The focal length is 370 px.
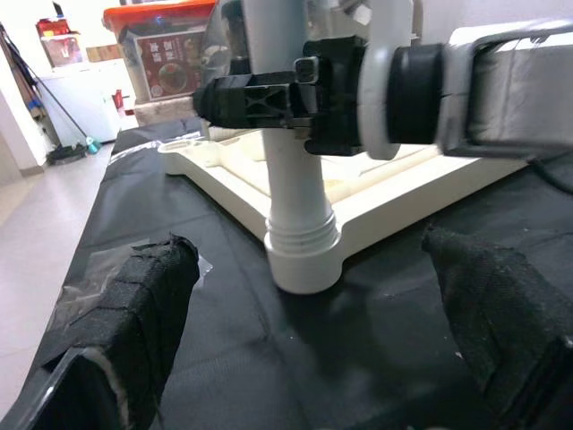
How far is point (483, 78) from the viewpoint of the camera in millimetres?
129

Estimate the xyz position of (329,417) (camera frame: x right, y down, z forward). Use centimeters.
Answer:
(2.1, 9.6, 17.6)

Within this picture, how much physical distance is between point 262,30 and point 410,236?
19.7 centimetres

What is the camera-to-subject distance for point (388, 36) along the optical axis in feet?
0.486

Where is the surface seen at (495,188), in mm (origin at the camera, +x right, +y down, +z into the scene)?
(200, -28, 344)

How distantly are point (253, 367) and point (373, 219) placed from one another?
0.457 ft

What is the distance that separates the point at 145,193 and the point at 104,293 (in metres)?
0.414

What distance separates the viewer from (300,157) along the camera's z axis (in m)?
0.212

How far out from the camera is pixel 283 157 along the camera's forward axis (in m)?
0.213

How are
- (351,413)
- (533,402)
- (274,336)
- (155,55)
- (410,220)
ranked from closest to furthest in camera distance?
(533,402) → (351,413) → (274,336) → (410,220) → (155,55)

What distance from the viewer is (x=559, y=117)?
116mm

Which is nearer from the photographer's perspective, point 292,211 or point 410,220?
point 292,211

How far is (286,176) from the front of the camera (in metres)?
0.221

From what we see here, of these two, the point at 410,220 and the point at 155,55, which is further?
the point at 155,55

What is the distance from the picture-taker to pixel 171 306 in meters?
0.083

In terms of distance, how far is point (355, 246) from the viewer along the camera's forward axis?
28.0 centimetres

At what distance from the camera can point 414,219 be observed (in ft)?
1.002

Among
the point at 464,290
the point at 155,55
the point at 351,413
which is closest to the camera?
the point at 464,290

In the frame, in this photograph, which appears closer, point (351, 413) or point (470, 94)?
point (470, 94)

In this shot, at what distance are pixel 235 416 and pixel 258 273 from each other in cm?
11.5

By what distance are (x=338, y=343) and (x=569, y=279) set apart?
156 mm

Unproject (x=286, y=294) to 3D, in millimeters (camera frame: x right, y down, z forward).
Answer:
(1, 54, 259)
